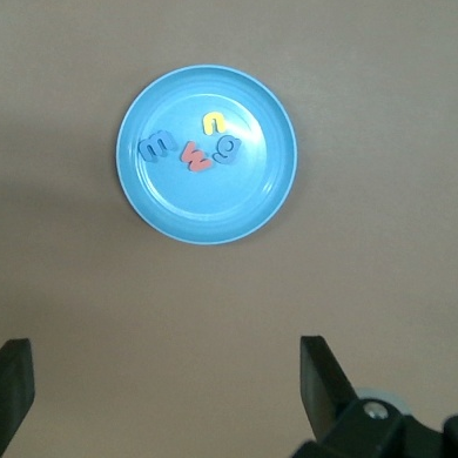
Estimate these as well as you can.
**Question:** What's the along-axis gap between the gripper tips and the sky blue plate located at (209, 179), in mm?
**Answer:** Approximately 357 mm.

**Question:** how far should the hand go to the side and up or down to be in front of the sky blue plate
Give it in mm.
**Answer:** Shift it 28 mm to the right and 17 mm up.

